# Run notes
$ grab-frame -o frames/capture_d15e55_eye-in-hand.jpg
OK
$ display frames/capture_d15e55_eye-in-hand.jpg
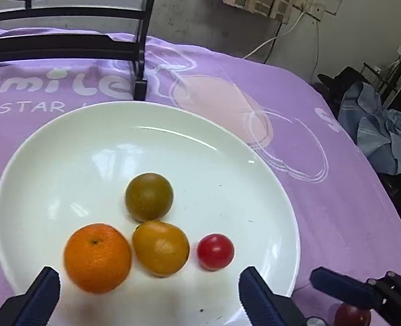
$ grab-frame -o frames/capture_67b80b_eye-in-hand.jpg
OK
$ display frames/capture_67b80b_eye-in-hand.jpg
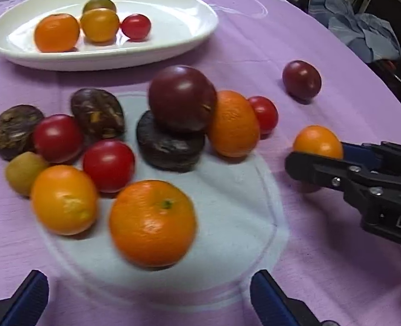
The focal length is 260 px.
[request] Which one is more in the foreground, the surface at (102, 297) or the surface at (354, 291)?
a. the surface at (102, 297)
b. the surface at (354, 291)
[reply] a
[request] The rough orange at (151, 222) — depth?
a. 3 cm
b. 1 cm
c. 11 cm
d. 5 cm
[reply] c
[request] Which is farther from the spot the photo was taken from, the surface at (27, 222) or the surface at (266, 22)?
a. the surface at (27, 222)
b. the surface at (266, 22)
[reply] b
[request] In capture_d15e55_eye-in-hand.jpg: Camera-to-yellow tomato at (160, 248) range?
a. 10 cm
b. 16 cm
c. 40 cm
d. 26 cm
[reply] b
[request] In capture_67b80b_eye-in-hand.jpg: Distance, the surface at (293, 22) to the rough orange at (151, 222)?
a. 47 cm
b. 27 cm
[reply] a
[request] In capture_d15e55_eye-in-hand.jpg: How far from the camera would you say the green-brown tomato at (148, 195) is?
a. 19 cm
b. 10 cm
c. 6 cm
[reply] a
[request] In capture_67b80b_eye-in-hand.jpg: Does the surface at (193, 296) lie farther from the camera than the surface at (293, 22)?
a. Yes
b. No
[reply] b
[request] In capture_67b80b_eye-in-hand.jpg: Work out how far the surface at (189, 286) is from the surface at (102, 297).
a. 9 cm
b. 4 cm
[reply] b
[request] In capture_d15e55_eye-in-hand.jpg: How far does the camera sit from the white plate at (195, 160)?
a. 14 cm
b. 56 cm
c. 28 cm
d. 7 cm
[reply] c
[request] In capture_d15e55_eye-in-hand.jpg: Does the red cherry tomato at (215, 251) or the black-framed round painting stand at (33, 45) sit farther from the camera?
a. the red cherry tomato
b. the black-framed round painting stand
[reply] b
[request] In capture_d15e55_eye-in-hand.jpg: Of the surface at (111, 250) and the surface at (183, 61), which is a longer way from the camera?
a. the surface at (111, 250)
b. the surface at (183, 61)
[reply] b
